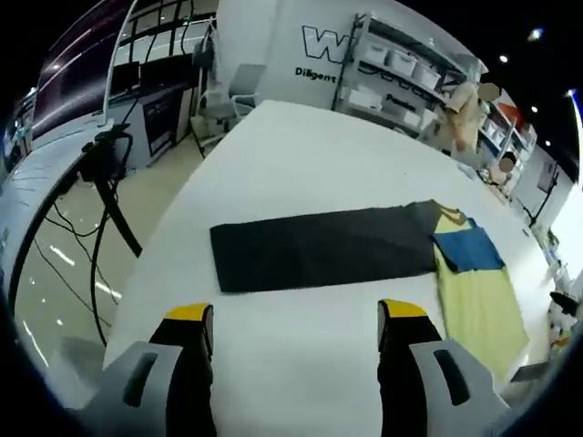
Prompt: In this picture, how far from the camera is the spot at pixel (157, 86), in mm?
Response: 1336 millimetres

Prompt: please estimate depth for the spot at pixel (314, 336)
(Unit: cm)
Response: 15.4 centimetres

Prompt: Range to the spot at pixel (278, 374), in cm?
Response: 12.3 centimetres

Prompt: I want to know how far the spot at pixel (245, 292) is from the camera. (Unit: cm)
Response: 17.4 centimetres

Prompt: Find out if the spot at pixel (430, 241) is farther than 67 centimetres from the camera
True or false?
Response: false

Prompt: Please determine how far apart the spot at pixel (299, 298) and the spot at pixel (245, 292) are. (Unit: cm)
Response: 5.3 centimetres

